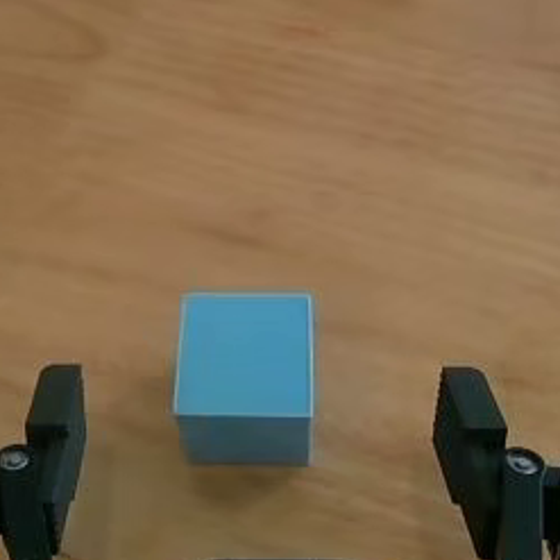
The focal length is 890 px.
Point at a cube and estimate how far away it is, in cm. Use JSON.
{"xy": [248, 341], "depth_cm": 20.0}
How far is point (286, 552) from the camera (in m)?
0.20
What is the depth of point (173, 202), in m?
0.26
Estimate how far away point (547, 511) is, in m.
0.14
